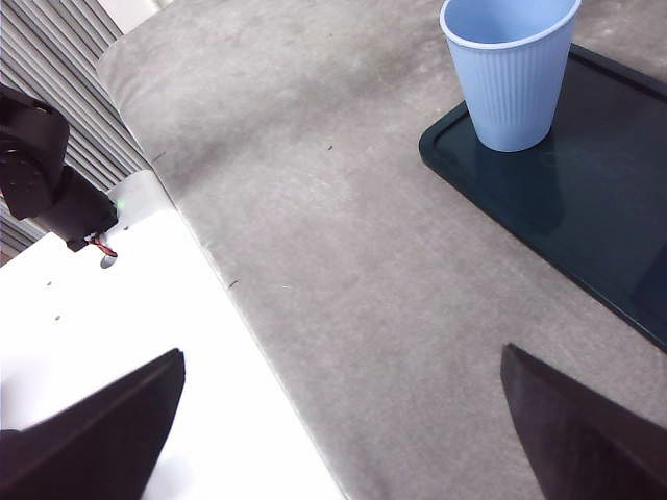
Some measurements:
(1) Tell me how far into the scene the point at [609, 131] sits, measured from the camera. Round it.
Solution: about 34 cm
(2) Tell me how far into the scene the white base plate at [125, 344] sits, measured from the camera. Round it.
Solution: about 39 cm
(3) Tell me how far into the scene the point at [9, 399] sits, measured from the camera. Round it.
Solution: about 41 cm
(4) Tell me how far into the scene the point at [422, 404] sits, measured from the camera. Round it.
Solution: about 29 cm
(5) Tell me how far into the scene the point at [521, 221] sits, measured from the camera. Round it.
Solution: about 32 cm
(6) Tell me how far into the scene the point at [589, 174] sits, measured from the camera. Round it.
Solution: about 33 cm
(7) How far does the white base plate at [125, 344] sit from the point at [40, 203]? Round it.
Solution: about 15 cm
